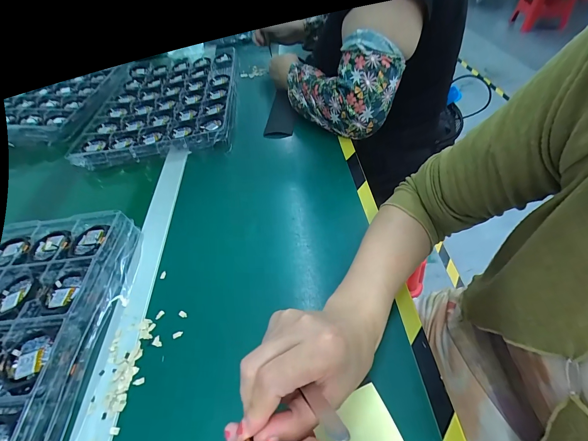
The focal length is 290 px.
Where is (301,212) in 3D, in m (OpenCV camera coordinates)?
(0.011, -0.011, 0.426)

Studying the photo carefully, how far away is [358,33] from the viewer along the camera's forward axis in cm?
44.4

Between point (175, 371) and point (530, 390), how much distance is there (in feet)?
1.153

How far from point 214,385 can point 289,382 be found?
159 mm

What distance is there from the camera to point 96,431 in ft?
0.875

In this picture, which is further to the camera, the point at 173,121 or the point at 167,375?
the point at 173,121

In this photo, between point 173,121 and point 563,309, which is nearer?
point 563,309

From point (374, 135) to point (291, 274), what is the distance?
0.331m

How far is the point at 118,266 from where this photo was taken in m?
0.362

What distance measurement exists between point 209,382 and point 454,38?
0.646 metres

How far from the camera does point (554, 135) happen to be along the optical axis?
192mm

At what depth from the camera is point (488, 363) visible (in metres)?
0.325

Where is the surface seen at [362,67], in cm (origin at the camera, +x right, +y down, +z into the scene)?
(10.5, -23.5, 45.1)

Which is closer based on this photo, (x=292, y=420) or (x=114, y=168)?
(x=292, y=420)

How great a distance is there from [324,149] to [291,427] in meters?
0.441

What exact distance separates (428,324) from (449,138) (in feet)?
1.584

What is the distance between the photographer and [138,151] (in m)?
0.531

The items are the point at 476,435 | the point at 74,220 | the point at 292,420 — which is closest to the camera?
the point at 292,420

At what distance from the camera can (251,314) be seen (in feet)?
1.107

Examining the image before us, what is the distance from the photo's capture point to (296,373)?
17.0 cm

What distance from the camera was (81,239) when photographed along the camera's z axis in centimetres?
37.4

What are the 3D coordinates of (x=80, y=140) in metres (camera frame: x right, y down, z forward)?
(-0.415, -0.156, 0.569)

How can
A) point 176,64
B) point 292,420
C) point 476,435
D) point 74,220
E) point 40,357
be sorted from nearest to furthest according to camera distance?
point 292,420 < point 40,357 < point 476,435 < point 74,220 < point 176,64
